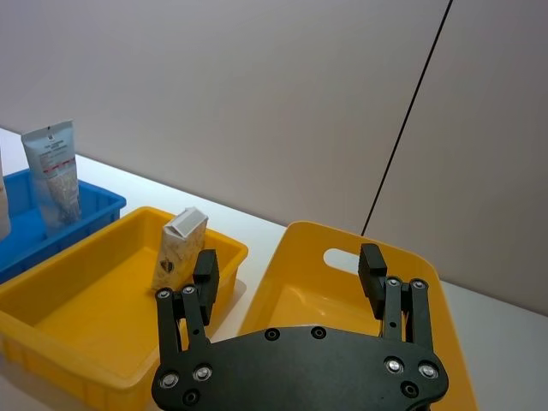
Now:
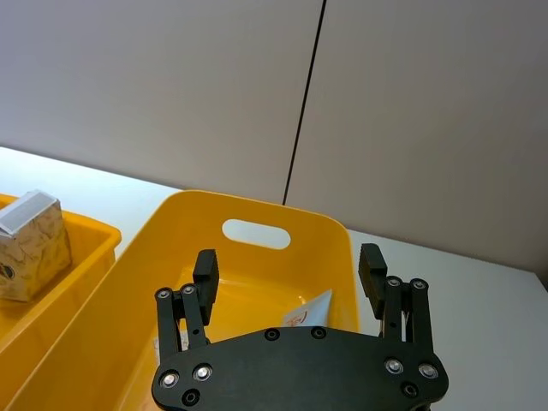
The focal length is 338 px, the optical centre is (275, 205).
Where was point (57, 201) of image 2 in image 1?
[207, 218]
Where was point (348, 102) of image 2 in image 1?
[431, 163]
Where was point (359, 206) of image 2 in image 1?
[428, 253]
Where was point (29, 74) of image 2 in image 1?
[168, 118]
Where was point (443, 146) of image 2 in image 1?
[513, 207]
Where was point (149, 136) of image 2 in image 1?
[253, 175]
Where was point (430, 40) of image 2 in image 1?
[508, 121]
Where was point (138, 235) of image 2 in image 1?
[277, 249]
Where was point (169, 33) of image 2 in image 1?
[290, 98]
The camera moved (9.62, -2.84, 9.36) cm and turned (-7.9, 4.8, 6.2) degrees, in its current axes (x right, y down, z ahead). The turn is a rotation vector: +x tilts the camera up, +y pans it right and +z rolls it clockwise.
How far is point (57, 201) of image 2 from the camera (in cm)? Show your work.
Same point in image 1: (207, 218)
Lens distortion: small
Corrected for the turn = (207, 218) rotated by (7.9, -4.8, -6.2) degrees = (176, 180)
Parallax in x = 176 - 57 = 119 px
Pixels from centre = 176 - 275 = -99 px
Depth = (focal length * move right - pixels from centre * move ahead) / parallax = (338 * 9.62 - (-99) * 9.36) / 119 = (3251.56 - (-926.64)) / 119 = 4178.2 / 119 = 35.1 cm
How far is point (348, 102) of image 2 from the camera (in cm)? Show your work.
Same point in image 1: (431, 163)
Lens distortion: small
Corrected for the turn = (431, 163) rotated by (7.9, -4.8, -6.2) degrees = (394, 102)
Parallax in x = 394 - 348 = 46 px
Pixels from centre = 394 - 275 = 119 px
Depth = (focal length * move right - pixels from centre * move ahead) / parallax = (338 * 9.62 - 119 * 9.36) / 46 = (3251.56 - 1113.84) / 46 = 2137.72 / 46 = 46.5 cm
